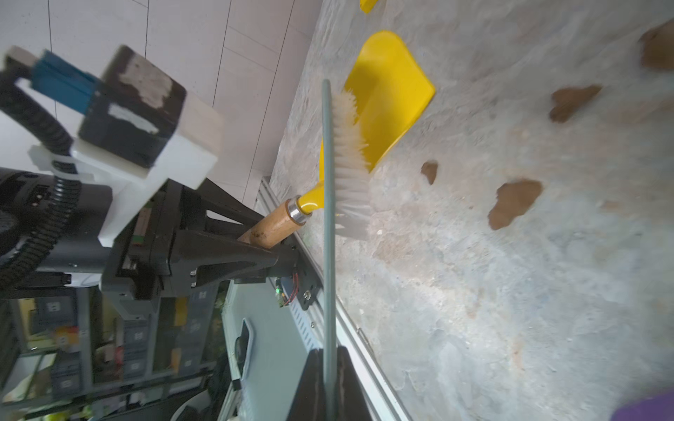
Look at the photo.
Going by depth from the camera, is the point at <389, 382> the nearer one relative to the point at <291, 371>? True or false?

true

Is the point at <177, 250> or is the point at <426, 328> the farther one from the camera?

It's the point at <426, 328>.

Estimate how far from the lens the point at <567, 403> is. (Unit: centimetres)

About 17 cm from the camera.

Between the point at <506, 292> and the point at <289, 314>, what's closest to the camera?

Going with the point at <506, 292>.

